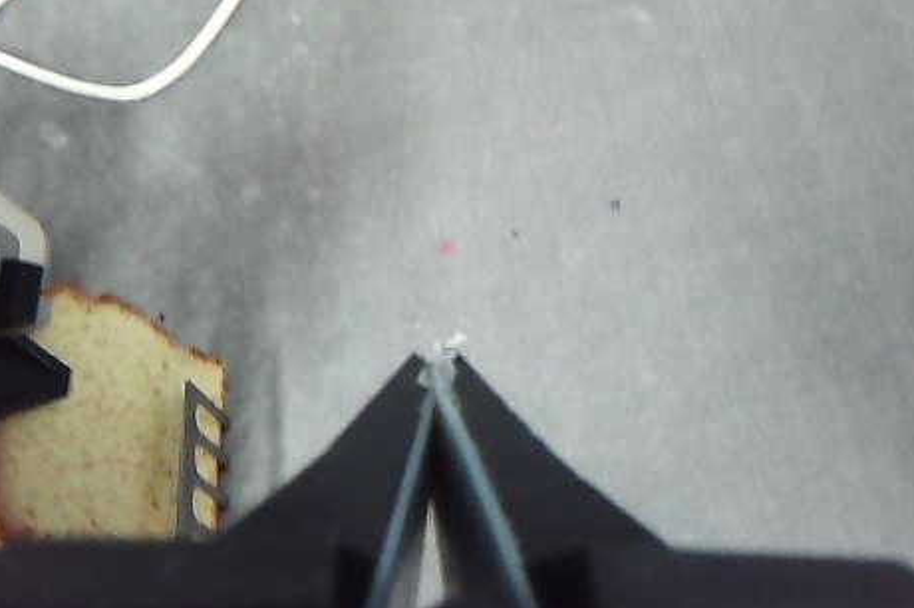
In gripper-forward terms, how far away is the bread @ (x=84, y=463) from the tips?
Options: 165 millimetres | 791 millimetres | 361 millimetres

165 millimetres

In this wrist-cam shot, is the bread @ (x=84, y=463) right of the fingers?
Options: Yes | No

No

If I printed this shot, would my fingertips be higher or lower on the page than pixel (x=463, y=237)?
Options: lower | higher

lower

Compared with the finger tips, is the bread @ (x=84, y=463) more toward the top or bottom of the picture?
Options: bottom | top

bottom

